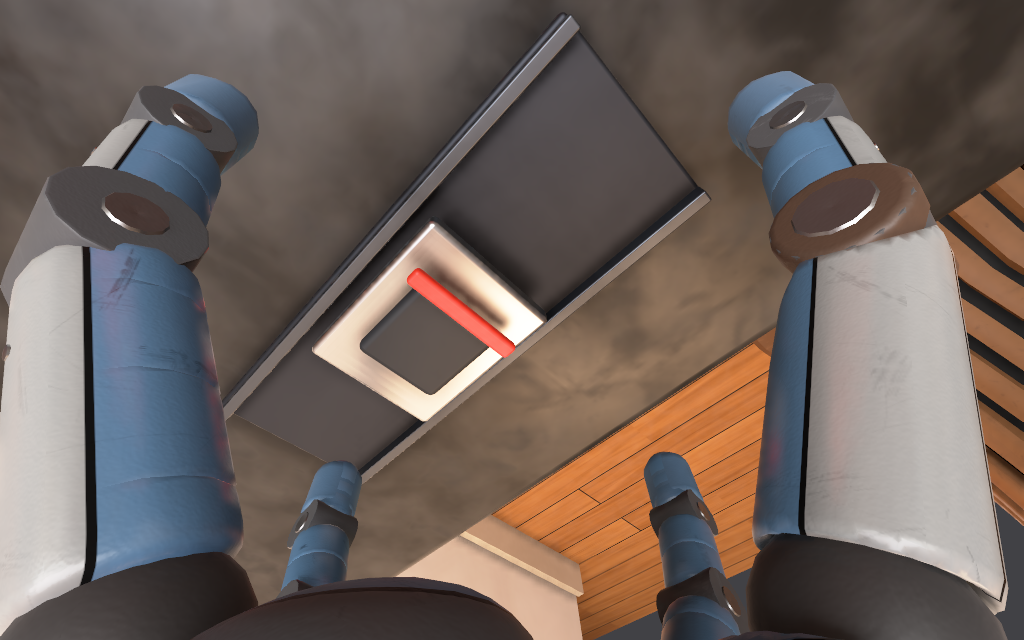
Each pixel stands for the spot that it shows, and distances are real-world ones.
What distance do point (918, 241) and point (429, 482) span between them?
29.1cm

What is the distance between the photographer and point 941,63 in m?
0.177

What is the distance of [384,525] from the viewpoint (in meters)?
0.327

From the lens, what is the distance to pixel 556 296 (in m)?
0.219

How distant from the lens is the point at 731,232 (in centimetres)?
21.3

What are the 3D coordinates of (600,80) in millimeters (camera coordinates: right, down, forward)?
(34, -91, 169)

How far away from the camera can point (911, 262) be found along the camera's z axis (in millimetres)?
64

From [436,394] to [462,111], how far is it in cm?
13.1

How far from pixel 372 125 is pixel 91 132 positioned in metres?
0.113

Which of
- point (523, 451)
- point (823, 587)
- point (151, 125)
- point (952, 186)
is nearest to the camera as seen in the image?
point (823, 587)

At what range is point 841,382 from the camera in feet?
0.187

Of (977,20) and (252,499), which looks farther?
(252,499)

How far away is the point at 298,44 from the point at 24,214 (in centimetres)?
15.0

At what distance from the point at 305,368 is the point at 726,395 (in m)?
1.431

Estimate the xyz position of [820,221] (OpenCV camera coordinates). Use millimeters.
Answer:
(52, -17, 75)

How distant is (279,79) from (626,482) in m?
1.685

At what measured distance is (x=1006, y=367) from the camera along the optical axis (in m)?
0.612

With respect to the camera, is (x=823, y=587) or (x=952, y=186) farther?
(x=952, y=186)

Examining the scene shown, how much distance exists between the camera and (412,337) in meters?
0.196

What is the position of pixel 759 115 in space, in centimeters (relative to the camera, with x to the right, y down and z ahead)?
(6.3, -5.2, 11.3)

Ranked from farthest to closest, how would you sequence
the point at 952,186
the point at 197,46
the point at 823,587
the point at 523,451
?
the point at 523,451 > the point at 952,186 > the point at 197,46 > the point at 823,587

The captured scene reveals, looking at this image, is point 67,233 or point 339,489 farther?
point 339,489

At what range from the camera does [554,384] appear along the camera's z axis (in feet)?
0.853
